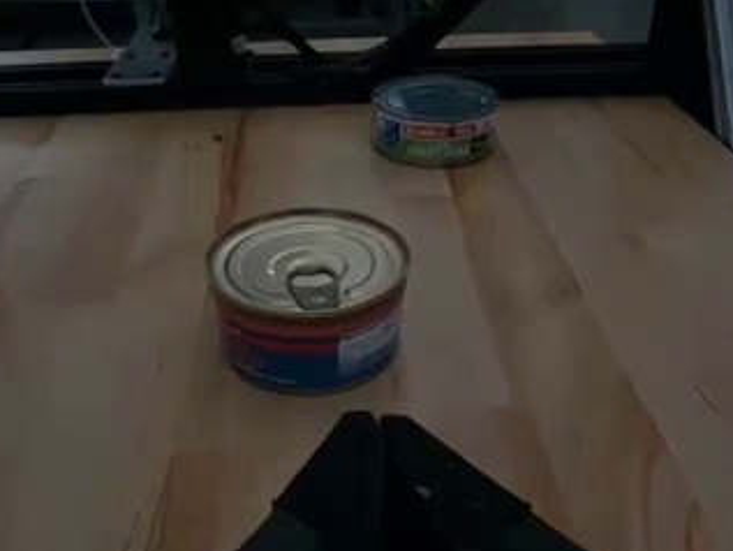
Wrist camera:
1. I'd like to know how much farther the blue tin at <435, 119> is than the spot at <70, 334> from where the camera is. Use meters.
0.15 m
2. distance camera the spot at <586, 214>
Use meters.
0.44 m
